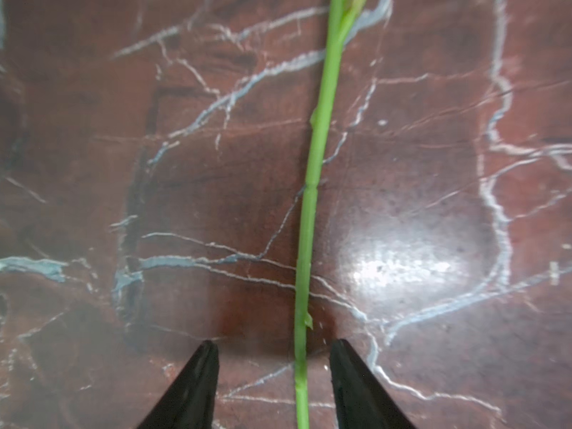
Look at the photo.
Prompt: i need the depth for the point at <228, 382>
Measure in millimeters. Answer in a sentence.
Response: Seen from the camera, the point at <228, 382> lies at a depth of 107 millimeters.

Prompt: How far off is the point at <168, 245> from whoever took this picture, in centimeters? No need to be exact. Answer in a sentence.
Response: The estimated depth of the point at <168, 245> from the camera is 9 centimeters.

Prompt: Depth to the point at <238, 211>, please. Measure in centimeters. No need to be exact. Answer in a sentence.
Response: The camera sees the point at <238, 211> at a depth of 9 centimeters.

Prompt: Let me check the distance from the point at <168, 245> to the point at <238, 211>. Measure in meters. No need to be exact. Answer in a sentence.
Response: In the real scene, the point at <168, 245> and the point at <238, 211> are separated by 0.03 meters, point to point.

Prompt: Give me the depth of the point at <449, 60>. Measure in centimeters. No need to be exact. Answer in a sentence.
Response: The estimated depth of the point at <449, 60> from the camera is 8 centimeters.

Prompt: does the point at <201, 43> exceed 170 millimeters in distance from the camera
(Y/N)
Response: N

